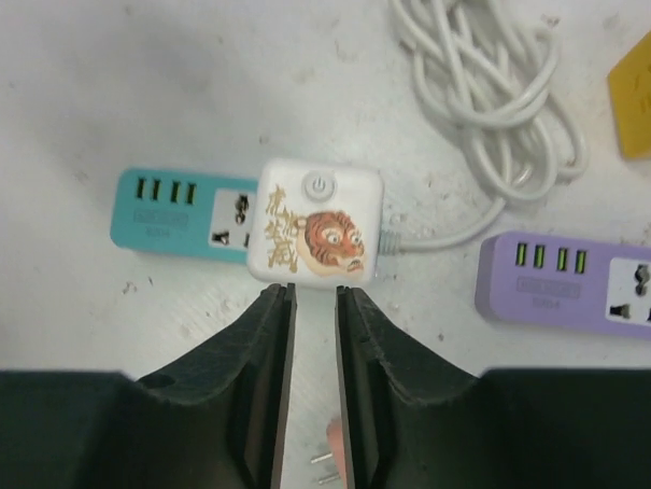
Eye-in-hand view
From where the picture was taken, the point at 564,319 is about 24.9 cm away.
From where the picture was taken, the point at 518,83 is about 27.6 cm away.
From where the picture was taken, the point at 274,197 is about 20.6 cm away.
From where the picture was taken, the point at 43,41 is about 32.4 cm away.
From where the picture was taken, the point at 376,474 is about 6.4 cm away.
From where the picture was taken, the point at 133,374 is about 29.8 cm away.
